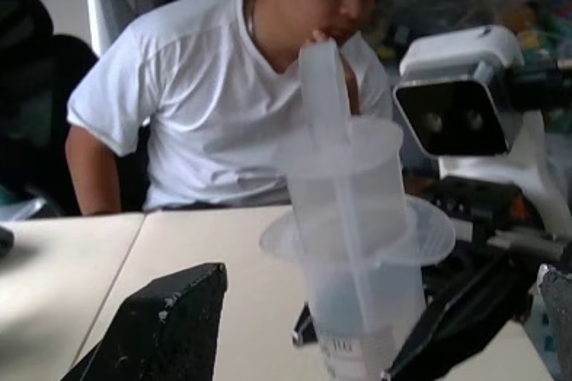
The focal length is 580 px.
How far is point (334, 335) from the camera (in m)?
0.189
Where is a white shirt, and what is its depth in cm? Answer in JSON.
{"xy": [187, 73], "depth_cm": 93.7}
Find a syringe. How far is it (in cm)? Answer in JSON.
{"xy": [361, 240], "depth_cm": 17.6}
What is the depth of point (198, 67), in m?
0.935
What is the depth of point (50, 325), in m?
0.512
